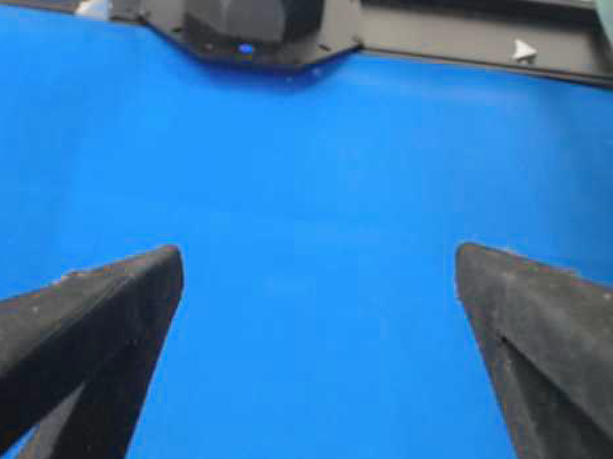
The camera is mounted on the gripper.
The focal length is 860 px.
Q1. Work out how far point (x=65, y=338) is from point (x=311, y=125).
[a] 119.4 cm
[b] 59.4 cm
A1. [b] 59.4 cm

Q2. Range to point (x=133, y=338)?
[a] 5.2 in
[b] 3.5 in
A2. [a] 5.2 in

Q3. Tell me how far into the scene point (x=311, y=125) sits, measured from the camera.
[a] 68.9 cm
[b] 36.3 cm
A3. [a] 68.9 cm

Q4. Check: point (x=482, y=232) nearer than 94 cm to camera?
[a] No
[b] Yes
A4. [b] Yes

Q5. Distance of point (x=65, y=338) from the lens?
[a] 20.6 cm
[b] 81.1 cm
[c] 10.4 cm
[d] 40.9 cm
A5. [c] 10.4 cm

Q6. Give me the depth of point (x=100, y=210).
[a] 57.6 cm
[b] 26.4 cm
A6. [a] 57.6 cm

